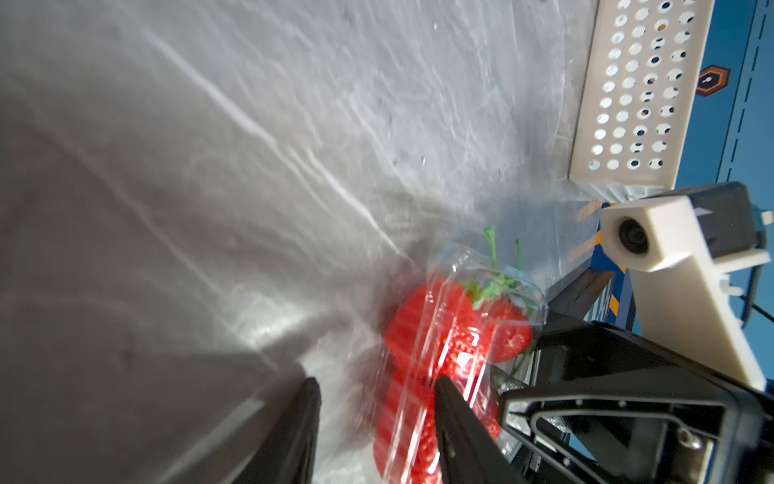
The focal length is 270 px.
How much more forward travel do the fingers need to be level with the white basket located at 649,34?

241 mm

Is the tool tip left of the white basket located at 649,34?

Yes

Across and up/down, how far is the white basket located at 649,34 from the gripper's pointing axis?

Right: 250 mm, then up: 133 mm

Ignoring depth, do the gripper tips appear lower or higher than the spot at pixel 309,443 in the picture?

Higher

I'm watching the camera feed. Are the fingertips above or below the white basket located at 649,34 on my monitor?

Below

